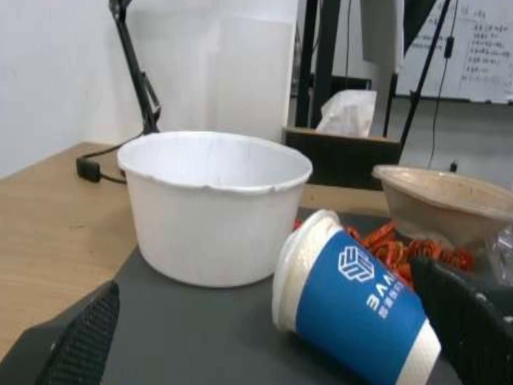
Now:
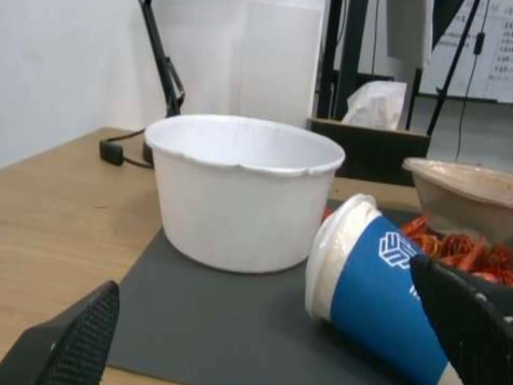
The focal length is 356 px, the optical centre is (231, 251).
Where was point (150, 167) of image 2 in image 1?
[125, 186]
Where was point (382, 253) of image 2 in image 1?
[341, 268]
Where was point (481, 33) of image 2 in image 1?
[450, 37]
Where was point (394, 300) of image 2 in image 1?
[352, 312]
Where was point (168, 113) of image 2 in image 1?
[144, 128]
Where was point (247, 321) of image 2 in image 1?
[219, 336]
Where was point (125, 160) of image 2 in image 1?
[102, 177]
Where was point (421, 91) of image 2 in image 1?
[398, 92]
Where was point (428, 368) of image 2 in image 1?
[385, 373]
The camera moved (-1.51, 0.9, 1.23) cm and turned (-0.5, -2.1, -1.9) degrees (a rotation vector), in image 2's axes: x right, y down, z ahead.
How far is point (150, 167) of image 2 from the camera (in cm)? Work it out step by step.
Match in image 1: (125, 186)
Lens distortion: small, but non-square pixels can throw off triangulation
Depth by eye ≈ 63.0 cm
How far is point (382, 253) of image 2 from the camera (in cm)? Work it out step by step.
Match in image 1: (341, 268)
Lens distortion: small
Without the rotation = (341, 268) rotated by (0.5, 2.1, 1.9) degrees = (355, 269)
Parallax in x = 355 − 382 = -27 px
Pixels from centre = 355 − 231 = 124 px
Depth = (focal length × move right − pixels from centre × move ahead) ÷ parallax = (356 × (-1.51) − 124 × 1.23) ÷ (-27) = (-537.56 − 152.52) ÷ (-27) = -690.08 ÷ (-27) = 25.6 cm
